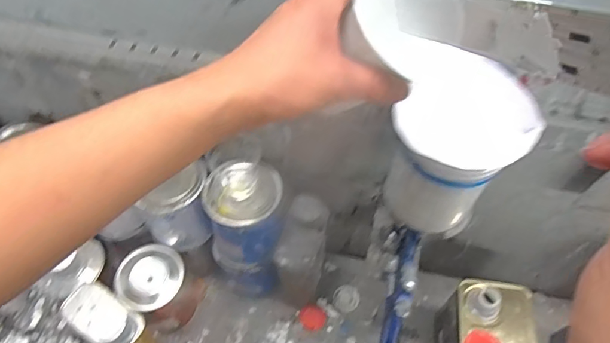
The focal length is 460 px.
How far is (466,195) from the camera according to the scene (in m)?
0.452

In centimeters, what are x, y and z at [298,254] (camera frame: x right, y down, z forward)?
(-1.0, 12.2, 67.2)

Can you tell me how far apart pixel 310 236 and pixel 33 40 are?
43.5 centimetres

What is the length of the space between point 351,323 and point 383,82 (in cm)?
60.1

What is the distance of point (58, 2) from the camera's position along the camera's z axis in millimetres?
518

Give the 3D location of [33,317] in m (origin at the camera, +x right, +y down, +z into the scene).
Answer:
(-0.478, 0.257, 0.806)

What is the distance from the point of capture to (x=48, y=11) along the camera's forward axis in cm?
53.1

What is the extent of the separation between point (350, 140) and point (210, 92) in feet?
1.209

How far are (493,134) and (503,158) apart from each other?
0.077 feet

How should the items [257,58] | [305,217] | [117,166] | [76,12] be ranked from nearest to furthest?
[117,166] → [257,58] → [76,12] → [305,217]

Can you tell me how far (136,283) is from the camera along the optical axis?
0.693 metres

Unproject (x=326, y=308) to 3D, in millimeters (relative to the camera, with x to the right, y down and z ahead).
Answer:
(38, 244, 818)

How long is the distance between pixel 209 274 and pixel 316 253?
0.264 metres

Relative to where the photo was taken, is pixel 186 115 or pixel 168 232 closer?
pixel 186 115

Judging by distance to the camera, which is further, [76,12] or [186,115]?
[76,12]

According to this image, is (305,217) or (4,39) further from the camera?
(305,217)

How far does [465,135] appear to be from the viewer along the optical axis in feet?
1.207

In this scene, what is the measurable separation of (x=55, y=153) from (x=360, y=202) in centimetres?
55.8

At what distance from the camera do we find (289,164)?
67.4cm

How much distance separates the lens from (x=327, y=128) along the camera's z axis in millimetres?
598

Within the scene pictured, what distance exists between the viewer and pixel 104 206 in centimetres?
25.1

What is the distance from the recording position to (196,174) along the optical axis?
65.4 centimetres

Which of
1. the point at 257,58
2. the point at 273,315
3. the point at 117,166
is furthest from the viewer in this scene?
the point at 273,315
